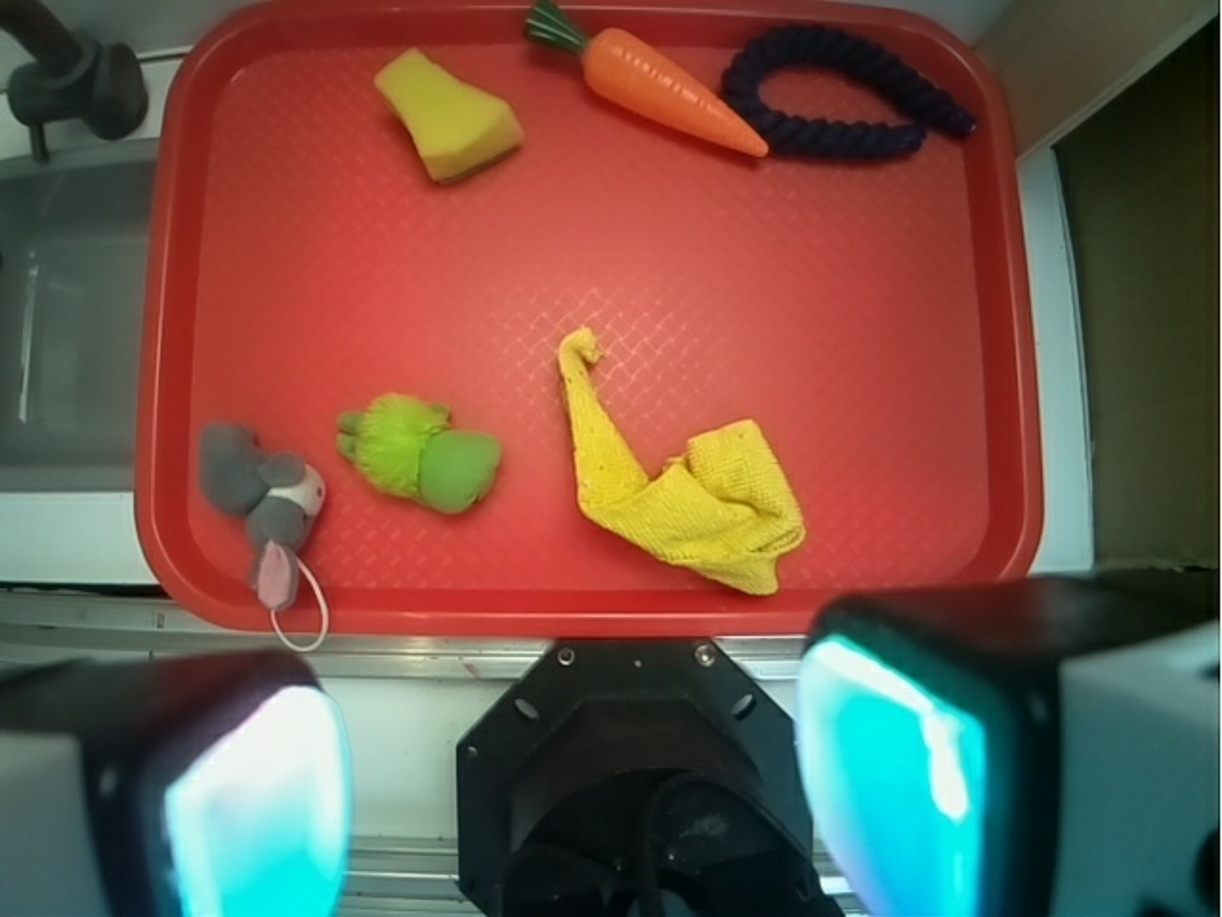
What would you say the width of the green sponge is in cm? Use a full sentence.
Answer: The real width of the green sponge is roughly 3.9 cm.
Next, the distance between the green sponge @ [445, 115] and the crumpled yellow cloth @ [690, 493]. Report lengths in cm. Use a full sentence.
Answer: The crumpled yellow cloth lies at a distance from the green sponge of about 20.6 cm.
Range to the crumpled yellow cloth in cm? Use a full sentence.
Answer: The distance between the lens and the crumpled yellow cloth is 25.1 cm.
